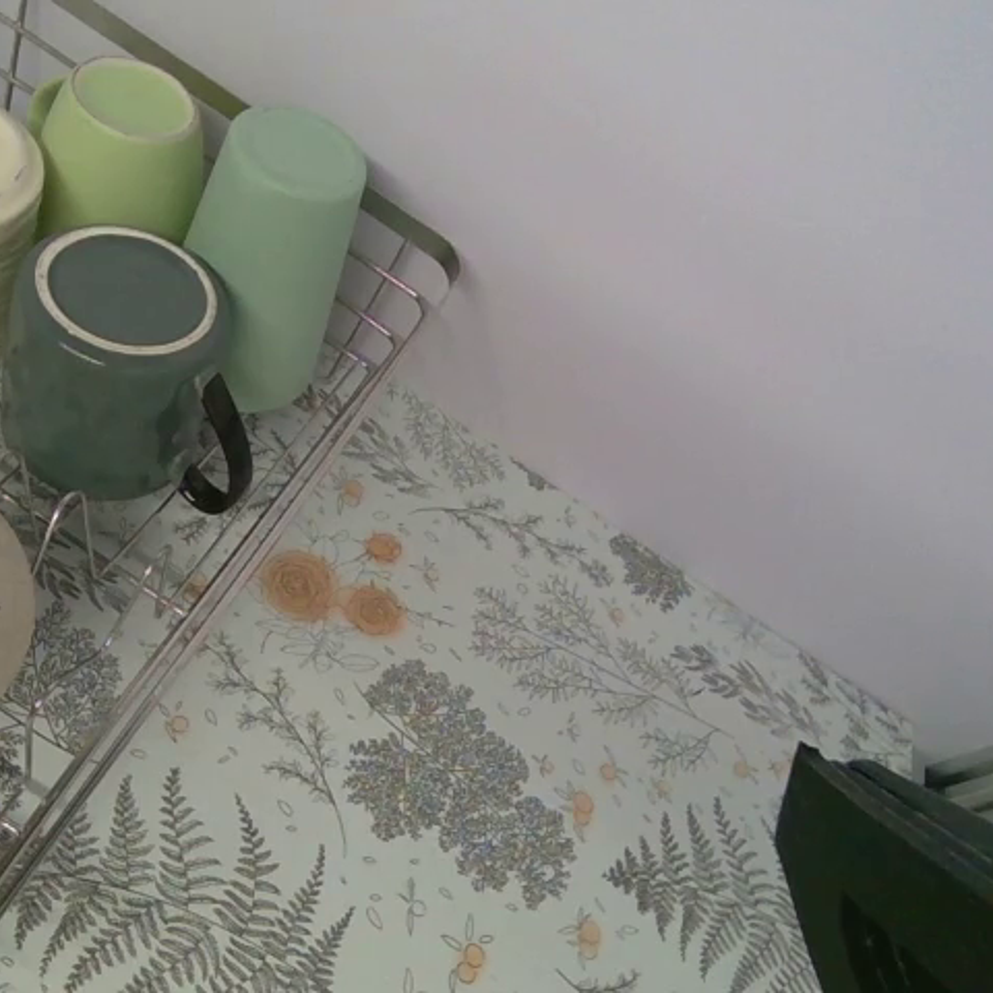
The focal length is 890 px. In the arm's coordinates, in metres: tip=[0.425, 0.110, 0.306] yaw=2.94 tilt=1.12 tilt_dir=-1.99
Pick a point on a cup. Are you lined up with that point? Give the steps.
Cup: pixel (114, 125)
Going straight down, the gripper lands: below the image
Gap right in the image ≈ -0.068 m
Gap up in the image ≈ 0.330 m
Image right, in the arm's axes = (cos(yaw), sin(yaw)) = (cos(2.94), sin(2.94)) = (-0.980, 0.200)
Image up, in the arm's axes = (-sin(yaw), cos(yaw)) = (-0.200, -0.980)
Move = gap right × image right + gap up × image up = -0.068 × (-0.980, 0.200) + 0.330 × (-0.200, -0.980) = (0.001, -0.337) m
Target = tip + move = (0.425, 0.110) + (0.001, -0.337) = (0.426, -0.227) m
Distance to move = √(0.001² + (-0.337)²) = 0.337 m
Lined up (within 0.02 m)? 0.337 ≥ 0.02, so no
